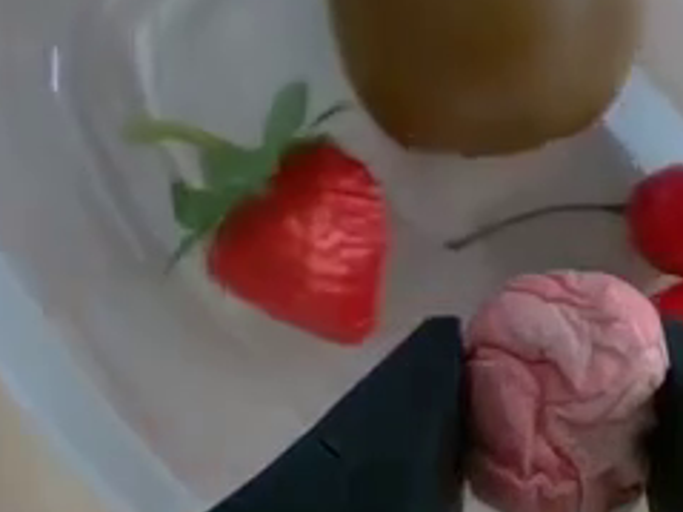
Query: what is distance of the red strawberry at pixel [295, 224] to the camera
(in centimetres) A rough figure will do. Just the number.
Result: 16
